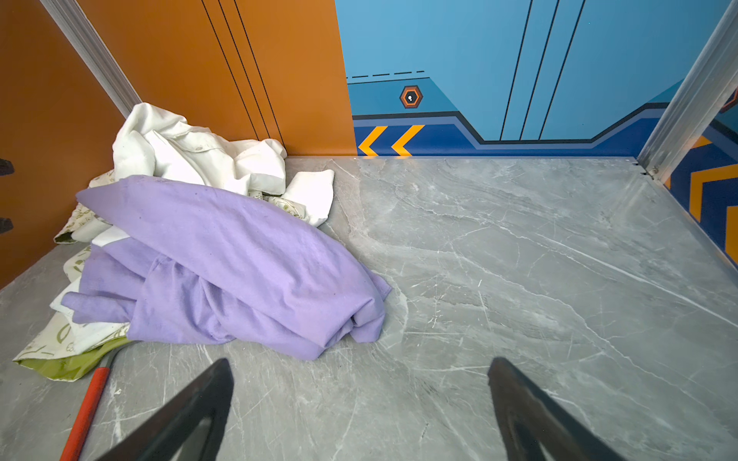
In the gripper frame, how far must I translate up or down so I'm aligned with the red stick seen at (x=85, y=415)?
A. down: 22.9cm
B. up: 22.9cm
A. down: 22.9cm
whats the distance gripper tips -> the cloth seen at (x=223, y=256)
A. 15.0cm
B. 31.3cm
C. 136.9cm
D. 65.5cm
B. 31.3cm
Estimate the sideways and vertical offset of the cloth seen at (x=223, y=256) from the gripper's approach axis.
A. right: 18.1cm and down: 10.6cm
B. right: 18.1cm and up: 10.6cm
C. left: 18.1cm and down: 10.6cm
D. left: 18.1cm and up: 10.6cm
C. left: 18.1cm and down: 10.6cm
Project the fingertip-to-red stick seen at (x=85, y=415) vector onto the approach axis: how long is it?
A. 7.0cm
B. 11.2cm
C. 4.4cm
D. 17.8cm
B. 11.2cm
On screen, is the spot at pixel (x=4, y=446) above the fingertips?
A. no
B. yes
A. no
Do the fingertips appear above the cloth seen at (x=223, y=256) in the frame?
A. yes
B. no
B. no
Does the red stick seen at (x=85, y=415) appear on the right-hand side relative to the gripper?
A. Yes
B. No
B. No
